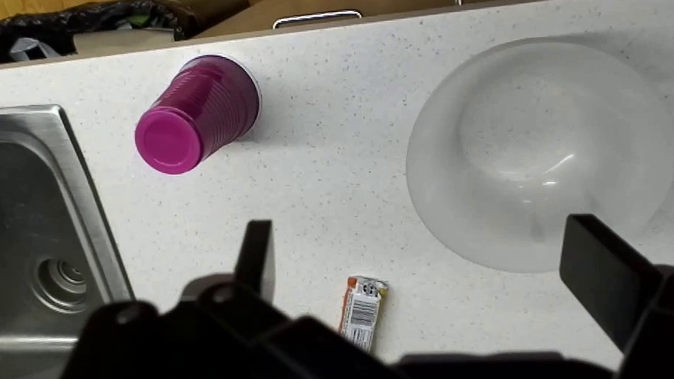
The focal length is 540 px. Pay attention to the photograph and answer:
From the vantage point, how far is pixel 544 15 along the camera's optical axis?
45.5 cm

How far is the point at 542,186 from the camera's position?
516mm

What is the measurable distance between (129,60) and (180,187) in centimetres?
14.3

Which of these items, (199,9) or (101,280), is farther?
(199,9)

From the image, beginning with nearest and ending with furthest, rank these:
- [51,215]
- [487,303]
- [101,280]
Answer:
[487,303] → [101,280] → [51,215]

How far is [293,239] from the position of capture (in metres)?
0.593

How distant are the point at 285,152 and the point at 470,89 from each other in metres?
0.193

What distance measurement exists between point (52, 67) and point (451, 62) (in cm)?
39.9

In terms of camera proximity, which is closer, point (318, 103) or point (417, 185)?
point (417, 185)

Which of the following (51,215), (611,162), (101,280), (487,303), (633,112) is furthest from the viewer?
(51,215)

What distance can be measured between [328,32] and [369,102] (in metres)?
0.076

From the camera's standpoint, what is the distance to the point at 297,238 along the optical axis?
23.27 inches

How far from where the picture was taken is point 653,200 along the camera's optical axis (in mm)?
428

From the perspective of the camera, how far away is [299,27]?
0.505 meters

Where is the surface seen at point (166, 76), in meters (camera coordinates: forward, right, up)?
(0.526, -0.170, 0.113)

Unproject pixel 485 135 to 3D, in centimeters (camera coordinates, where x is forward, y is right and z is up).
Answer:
(50.8, 13.9, 5.1)

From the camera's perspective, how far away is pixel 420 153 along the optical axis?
1.418ft

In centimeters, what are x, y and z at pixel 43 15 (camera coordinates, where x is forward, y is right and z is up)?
(90.0, -50.4, 30.0)

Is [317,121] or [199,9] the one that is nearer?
[317,121]

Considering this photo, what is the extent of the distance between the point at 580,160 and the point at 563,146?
0.020m

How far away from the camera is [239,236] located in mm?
601

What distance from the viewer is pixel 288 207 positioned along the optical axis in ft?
1.887

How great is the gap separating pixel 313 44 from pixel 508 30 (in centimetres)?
17.2
